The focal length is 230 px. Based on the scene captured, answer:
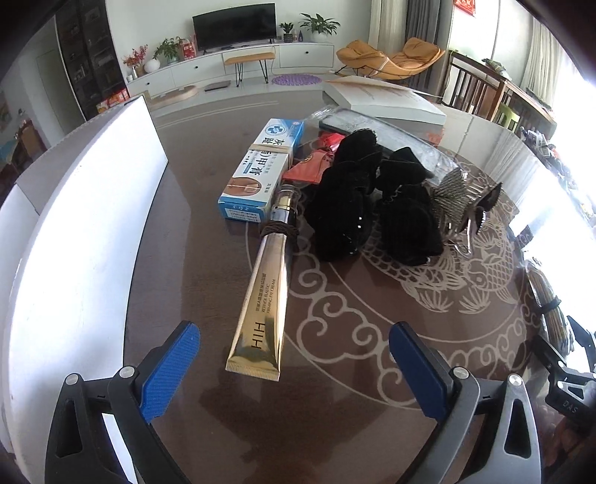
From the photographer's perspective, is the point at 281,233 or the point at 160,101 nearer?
the point at 281,233

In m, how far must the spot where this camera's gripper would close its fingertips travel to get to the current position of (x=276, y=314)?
0.015

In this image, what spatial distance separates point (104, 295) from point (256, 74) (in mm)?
2699

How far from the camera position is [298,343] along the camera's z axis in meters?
0.142

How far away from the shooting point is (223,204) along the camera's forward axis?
17.8 centimetres

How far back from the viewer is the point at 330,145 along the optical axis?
21.3 cm

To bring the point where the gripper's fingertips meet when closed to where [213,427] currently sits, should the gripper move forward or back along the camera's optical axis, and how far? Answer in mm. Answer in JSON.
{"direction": "back", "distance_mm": 19}

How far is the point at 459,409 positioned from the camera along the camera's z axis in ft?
0.145

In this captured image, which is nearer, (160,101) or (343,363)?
(343,363)

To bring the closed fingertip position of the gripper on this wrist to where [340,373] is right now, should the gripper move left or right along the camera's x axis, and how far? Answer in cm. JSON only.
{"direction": "right", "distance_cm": 3.1}

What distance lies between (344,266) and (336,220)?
0.038 meters

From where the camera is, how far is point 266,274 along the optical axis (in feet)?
0.500

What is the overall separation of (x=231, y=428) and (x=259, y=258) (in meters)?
0.117

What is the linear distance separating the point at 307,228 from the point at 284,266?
0.048m

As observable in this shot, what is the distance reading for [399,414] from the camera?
11.3 centimetres

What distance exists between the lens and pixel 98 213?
0.124 meters

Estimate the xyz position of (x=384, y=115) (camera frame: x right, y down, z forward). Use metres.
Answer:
(0.151, -0.234, 0.299)

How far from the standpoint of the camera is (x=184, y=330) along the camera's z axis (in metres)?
0.097

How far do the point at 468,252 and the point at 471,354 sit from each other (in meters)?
0.097

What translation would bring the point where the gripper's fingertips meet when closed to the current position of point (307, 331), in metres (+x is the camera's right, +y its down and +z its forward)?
(0.010, 0.013, 0.016)

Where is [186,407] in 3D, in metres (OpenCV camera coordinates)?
(-0.071, 0.099, 0.117)

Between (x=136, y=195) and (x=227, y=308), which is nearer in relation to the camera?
(x=227, y=308)

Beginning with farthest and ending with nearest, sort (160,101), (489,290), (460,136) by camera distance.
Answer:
1. (160,101)
2. (460,136)
3. (489,290)

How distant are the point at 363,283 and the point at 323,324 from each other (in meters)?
0.043

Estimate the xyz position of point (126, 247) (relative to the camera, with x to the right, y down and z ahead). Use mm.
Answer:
(-144, -10, 162)

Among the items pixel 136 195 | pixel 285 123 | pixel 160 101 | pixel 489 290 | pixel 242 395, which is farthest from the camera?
pixel 160 101

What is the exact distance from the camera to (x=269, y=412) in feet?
0.389
